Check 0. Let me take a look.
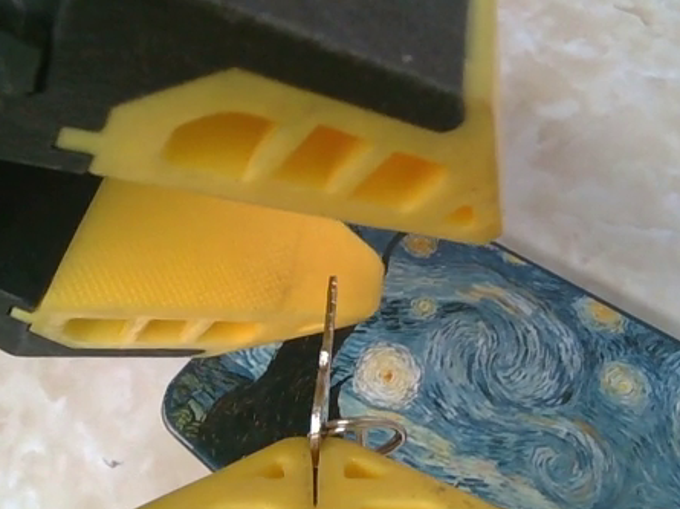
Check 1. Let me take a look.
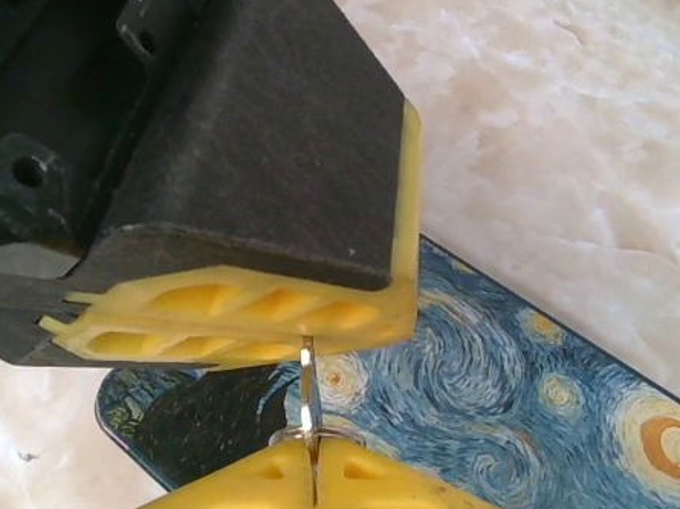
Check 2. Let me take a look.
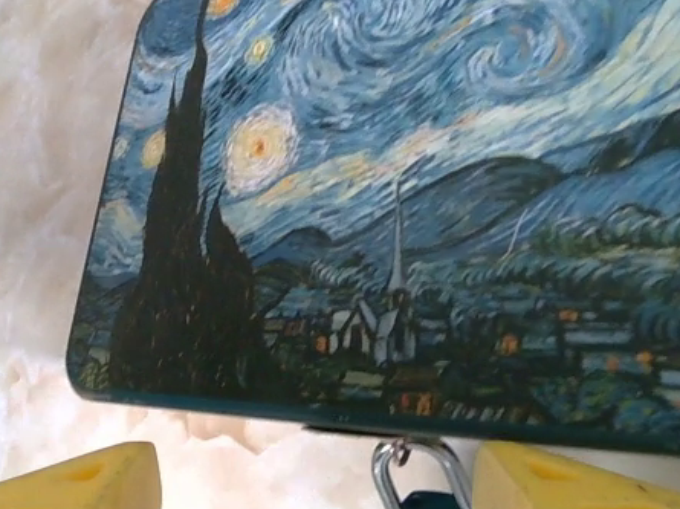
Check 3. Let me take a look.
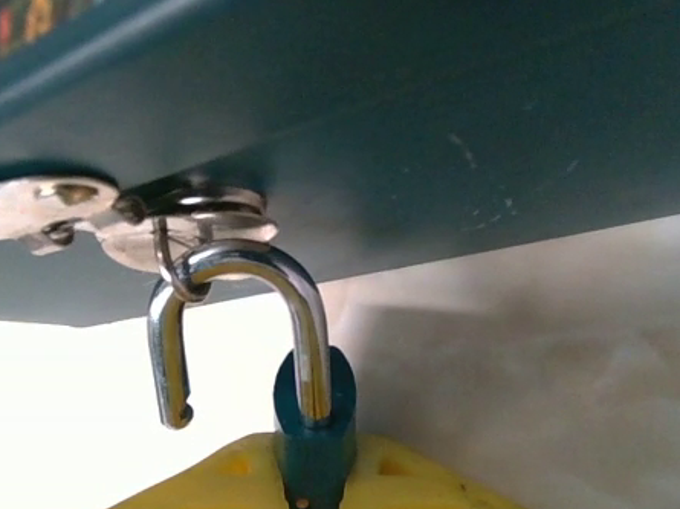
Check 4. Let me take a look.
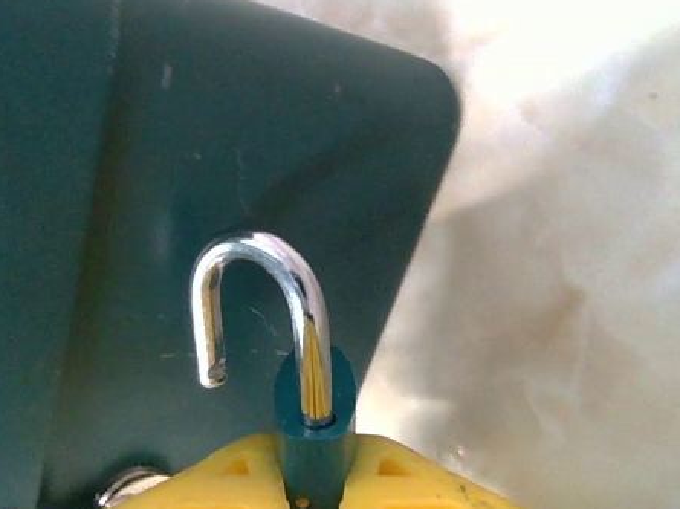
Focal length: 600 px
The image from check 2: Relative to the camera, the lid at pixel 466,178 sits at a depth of eleven centimetres.
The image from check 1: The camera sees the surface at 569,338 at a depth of twenty-two centimetres.
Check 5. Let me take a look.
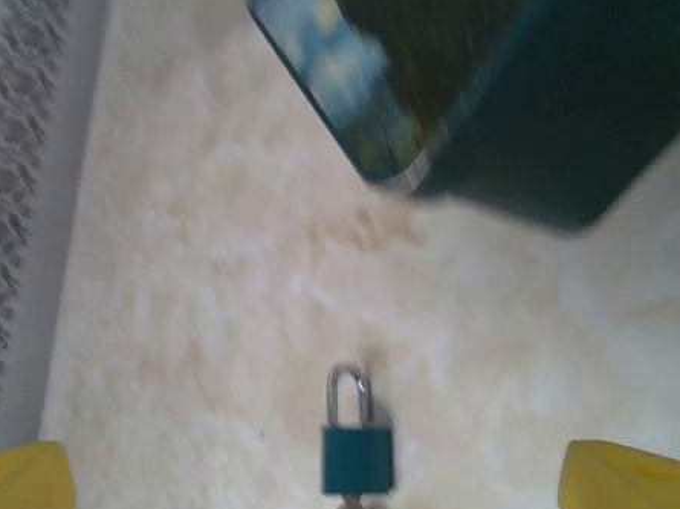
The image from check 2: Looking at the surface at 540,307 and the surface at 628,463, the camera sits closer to the surface at 540,307.
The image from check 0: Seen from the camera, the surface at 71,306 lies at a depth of nine centimetres.
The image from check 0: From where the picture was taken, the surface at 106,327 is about ten centimetres away.
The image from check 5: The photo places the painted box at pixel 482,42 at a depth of twelve centimetres.
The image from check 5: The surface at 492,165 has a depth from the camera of fourteen centimetres.
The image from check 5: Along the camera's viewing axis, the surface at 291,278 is thirty centimetres out.
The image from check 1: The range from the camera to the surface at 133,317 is eight centimetres.
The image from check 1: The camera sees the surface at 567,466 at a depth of twenty centimetres.
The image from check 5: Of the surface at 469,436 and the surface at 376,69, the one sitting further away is the surface at 469,436.
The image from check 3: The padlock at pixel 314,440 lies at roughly seven centimetres from the camera.
